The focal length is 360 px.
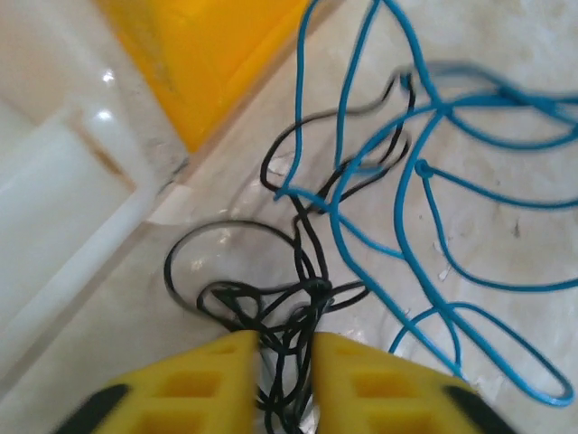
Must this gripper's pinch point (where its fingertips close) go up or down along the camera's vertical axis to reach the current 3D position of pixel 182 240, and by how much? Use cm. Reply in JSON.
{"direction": "up", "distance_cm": 2.8}

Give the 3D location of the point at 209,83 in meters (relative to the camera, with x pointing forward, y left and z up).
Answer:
(0.081, 0.017, 0.031)

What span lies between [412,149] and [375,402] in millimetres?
112

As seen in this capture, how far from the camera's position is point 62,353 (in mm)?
93

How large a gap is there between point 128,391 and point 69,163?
0.043m

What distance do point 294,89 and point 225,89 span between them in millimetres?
55

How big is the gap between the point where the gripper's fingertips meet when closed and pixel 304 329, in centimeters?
1.6

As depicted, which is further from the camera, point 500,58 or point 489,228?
point 500,58

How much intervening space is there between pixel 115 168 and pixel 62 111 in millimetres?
13

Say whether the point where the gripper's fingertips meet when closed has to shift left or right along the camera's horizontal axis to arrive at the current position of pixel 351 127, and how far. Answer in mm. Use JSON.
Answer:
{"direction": "right", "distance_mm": 26}

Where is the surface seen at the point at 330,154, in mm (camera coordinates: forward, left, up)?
(134, -18, 25)

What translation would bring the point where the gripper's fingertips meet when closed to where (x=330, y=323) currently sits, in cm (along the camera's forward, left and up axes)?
(2.6, -1.5, 0.0)

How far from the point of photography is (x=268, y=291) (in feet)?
0.377

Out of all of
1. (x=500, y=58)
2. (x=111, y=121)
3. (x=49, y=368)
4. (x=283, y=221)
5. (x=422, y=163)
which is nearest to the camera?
(x=111, y=121)

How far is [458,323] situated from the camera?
132 millimetres

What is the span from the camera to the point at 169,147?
7.8cm

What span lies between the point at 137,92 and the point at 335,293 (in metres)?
0.084

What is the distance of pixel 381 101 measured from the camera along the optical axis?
0.485 ft

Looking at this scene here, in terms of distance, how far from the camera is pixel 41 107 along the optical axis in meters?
0.067

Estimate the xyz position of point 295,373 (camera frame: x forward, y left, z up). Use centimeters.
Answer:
(10.8, -0.4, -4.7)

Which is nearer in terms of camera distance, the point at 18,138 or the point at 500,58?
the point at 18,138

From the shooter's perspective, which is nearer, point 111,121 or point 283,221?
point 111,121

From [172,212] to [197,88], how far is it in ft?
0.102

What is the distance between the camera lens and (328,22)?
0.148 metres

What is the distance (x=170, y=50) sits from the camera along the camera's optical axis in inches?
2.74

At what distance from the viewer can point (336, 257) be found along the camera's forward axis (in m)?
0.125

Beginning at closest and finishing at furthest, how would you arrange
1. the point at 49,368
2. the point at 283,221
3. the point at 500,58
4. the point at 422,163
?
the point at 49,368, the point at 283,221, the point at 422,163, the point at 500,58
